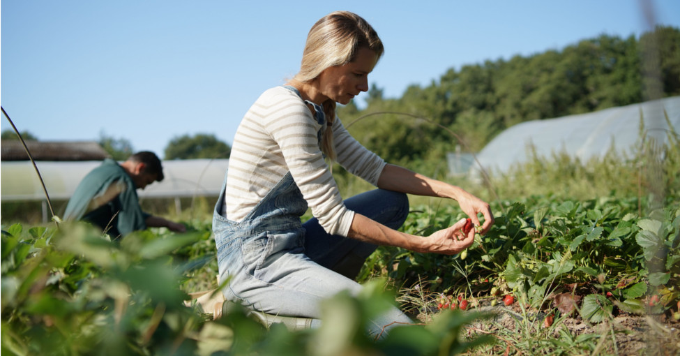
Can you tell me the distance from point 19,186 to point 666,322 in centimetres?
1271

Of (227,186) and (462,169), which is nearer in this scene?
(227,186)

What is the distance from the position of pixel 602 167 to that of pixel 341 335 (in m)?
5.70

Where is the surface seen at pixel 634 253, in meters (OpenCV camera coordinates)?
(0.99, 0.26, 1.55)

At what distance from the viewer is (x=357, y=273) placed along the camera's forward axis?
6.21ft

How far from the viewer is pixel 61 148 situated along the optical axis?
1602 cm

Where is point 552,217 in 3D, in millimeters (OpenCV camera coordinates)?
(822, 152, 1781)

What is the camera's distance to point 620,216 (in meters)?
1.94

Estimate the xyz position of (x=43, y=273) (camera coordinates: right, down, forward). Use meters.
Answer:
(-0.38, 0.12, 0.59)

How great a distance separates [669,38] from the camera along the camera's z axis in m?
22.3

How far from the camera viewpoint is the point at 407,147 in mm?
18797

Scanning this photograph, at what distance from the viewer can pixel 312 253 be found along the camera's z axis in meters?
1.70

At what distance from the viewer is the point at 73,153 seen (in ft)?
53.4

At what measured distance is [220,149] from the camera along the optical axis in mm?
46594

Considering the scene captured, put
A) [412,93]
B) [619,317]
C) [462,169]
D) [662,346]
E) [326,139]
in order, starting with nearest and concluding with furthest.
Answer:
[662,346] < [619,317] < [326,139] < [462,169] < [412,93]

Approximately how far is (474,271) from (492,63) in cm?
4063

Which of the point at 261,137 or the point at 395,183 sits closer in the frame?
the point at 261,137

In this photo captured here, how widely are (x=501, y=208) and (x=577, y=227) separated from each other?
0.67 metres

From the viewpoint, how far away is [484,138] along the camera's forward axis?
26.0m

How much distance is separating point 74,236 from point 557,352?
3.67ft

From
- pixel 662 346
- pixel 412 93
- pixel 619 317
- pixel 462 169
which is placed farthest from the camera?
pixel 412 93

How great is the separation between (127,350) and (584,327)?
1269 millimetres

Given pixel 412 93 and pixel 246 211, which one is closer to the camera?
pixel 246 211
